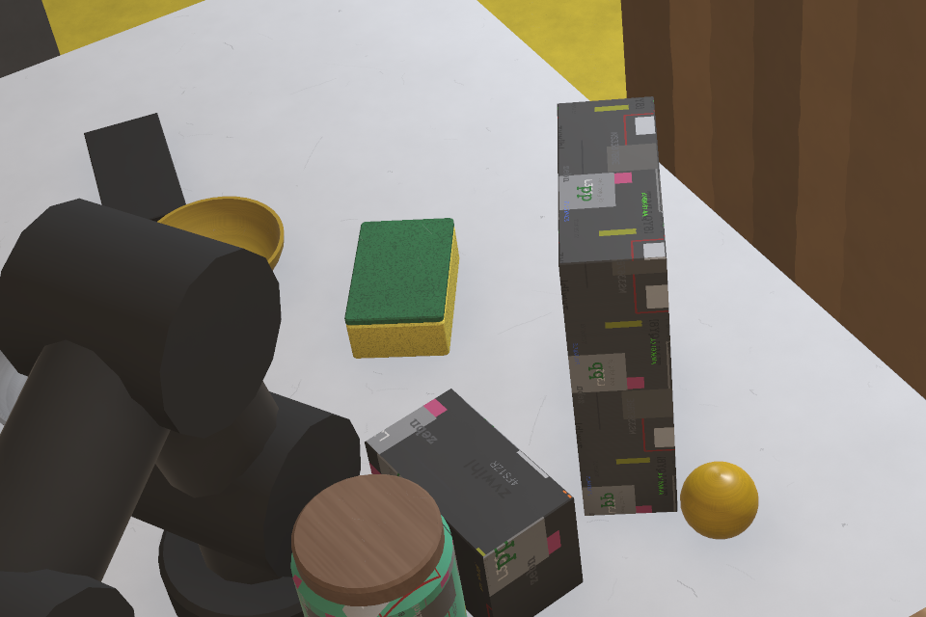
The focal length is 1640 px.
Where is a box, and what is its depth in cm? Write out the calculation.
Position in the image: (487, 506)
Opposite edges: (419, 408), (553, 602)
Size in the image = sqrt((553 - 419)^2 + (602 - 408)^2) = 236 px
True size: about 14.2 cm
Distance = focal length * true size / size in the image = 1640 * 14.2 / 236 = 98.7 cm
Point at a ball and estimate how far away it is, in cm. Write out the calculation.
Position in the image: (719, 499)
Opposite edges: (691, 472), (746, 527)
Size in the image = sqrt((746 - 691)^2 + (527 - 472)^2) = 78 px
True size: about 4.6 cm
Distance = focal length * true size / size in the image = 1640 * 4.6 / 78 = 96.7 cm
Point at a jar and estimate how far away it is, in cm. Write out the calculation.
Position in the image: (375, 552)
Opposite edges: (291, 545), (452, 545)
Size in the image = 452 - 291 = 161 px
True size: about 8.6 cm
Distance = focal length * true size / size in the image = 1640 * 8.6 / 161 = 87.6 cm
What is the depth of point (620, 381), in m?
0.953
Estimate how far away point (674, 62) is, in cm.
176.1
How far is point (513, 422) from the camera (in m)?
1.104
